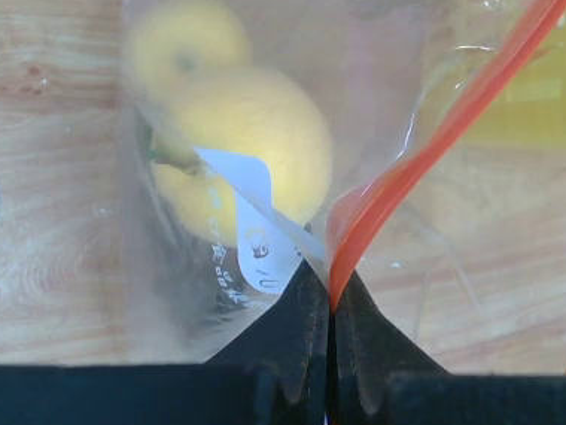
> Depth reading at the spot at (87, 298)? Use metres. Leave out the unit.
0.341
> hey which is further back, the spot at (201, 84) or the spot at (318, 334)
spot at (201, 84)
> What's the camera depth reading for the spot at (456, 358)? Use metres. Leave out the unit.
0.416
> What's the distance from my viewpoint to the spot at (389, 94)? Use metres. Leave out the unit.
0.382
